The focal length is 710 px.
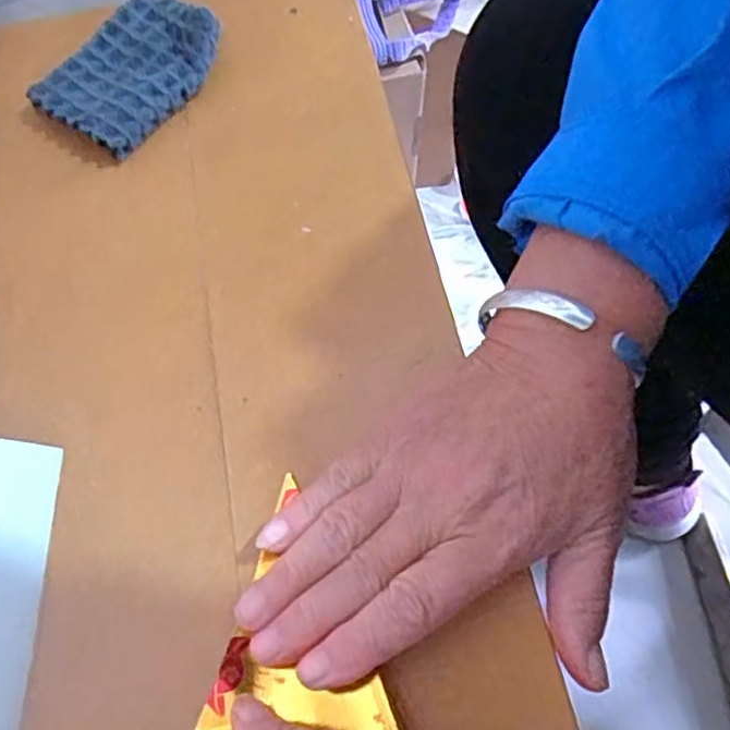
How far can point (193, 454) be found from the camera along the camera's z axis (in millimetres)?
316

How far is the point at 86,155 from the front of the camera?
398mm

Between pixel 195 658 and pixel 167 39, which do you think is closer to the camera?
pixel 195 658

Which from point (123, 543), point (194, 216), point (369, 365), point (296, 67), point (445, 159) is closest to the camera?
point (123, 543)

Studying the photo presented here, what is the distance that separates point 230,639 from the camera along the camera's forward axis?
280 millimetres

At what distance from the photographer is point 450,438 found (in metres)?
0.279

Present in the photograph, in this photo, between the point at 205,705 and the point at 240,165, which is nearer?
the point at 205,705

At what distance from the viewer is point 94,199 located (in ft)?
1.259

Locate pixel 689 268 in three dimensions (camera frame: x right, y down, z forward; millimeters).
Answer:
(129, -39, 299)

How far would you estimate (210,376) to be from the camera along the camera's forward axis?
13.12 inches

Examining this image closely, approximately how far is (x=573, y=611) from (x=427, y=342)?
129mm

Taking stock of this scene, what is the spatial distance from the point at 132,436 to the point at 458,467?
15.0 cm

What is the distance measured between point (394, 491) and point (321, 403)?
0.065 meters

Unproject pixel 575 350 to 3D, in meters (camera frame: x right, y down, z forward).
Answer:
(0.080, -0.006, 0.283)

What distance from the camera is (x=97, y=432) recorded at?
32.1 centimetres

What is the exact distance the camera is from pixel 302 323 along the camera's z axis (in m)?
0.345

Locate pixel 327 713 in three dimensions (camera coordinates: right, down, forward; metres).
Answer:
(-0.014, 0.131, 0.268)

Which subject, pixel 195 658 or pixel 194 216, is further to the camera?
pixel 194 216

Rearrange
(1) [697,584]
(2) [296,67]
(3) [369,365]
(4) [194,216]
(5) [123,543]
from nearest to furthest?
(5) [123,543] → (3) [369,365] → (4) [194,216] → (2) [296,67] → (1) [697,584]

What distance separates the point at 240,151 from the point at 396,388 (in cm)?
17.5

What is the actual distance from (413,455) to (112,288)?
7.36 inches

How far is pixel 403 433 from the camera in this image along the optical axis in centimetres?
29.1

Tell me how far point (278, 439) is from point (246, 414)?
0.020 metres
